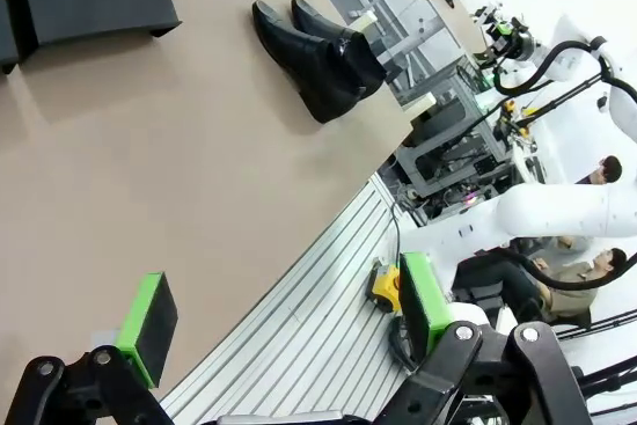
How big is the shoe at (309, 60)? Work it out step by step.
Real size ≈ 23.7 cm
Edge pixels: (275, 11), (346, 112)
Size in the image = sqrt((346 - 275)^2 + (112 - 11)^2) = 123 px
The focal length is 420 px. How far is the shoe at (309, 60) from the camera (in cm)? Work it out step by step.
Depth = focal length * real size / size in the image = 420 * 23.7 / 123 = 80.9 cm
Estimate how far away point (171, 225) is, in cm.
47.4
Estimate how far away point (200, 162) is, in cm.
54.5
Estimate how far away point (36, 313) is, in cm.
32.5
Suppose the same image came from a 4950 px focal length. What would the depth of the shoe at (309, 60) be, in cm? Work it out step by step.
Depth = focal length * real size / size in the image = 4950 * 23.7 / 123 = 953.8 cm
